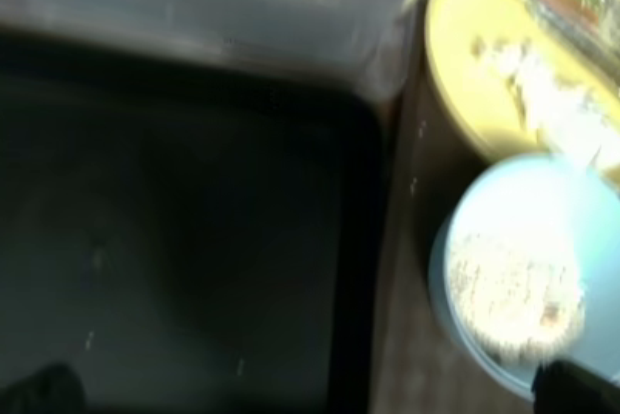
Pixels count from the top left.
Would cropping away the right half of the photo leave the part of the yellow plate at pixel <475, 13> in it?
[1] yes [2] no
[2] no

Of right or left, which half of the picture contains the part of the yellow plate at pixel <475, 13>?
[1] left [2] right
[2] right

